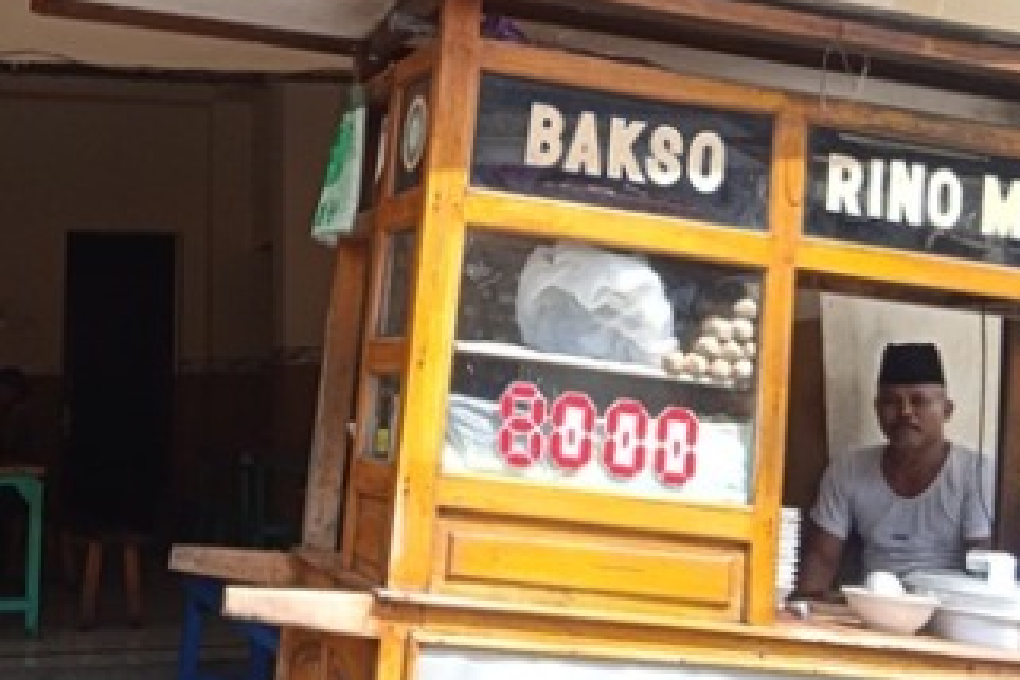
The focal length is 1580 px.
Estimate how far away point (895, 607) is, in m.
2.63
